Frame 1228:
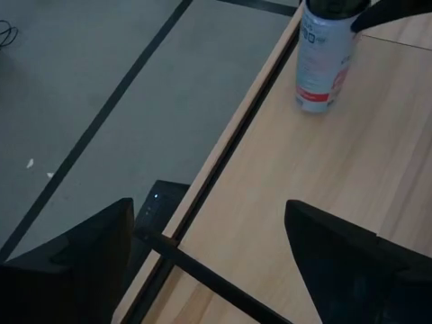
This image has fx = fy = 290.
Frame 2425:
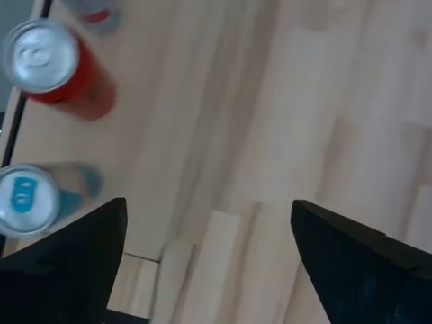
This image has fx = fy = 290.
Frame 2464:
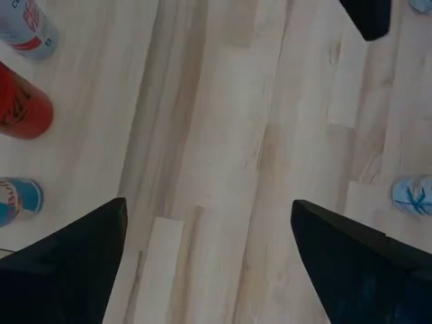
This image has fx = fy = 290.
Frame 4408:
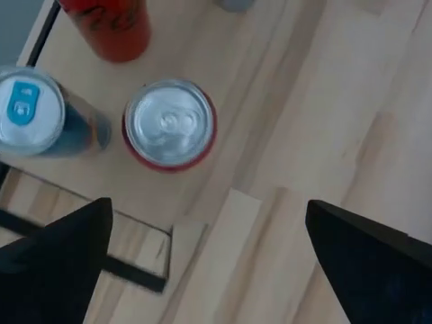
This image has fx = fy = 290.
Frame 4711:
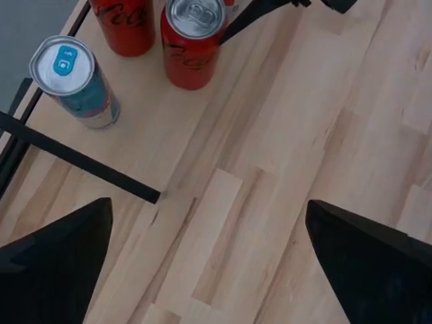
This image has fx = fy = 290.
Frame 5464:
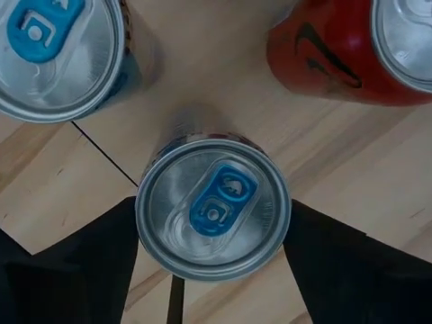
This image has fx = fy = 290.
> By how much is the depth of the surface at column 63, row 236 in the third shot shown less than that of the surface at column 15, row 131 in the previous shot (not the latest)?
5.9 inches
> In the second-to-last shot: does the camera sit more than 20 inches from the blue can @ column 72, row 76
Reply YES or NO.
NO
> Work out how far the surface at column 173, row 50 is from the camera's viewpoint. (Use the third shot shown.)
16.7 inches
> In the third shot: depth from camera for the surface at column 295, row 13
18.0 inches
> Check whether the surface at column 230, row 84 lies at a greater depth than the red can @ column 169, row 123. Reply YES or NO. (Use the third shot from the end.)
YES
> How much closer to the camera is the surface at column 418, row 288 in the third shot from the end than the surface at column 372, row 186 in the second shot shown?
13.8 inches
